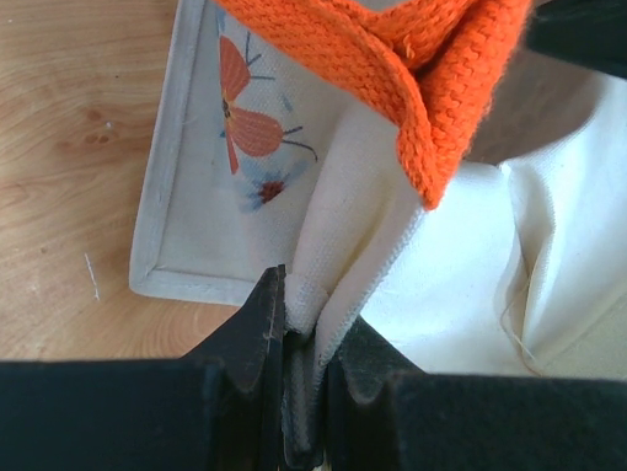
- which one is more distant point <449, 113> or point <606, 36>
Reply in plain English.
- I think point <606, 36>.
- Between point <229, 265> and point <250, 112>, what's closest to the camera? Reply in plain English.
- Looks like point <250, 112>.
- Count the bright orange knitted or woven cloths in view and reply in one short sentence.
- There is one bright orange cloth.
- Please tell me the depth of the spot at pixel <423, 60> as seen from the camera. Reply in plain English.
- Somewhere near 0.069 meters.
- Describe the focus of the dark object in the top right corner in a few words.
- Blurry and out of focus.
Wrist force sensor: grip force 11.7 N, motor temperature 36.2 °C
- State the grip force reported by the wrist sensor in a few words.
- 11.7 N
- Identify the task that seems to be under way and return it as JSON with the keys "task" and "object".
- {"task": "gripping or moving fabric", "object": "white cloth"}
